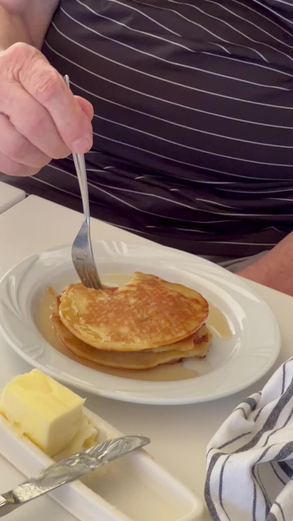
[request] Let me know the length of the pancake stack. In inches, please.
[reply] approximately 4.8 inches
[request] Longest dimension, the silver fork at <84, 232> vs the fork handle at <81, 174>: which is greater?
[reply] the silver fork
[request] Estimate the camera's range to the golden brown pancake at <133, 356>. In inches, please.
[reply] approximately 27.0 inches
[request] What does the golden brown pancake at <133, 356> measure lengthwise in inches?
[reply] approximately 4.5 inches
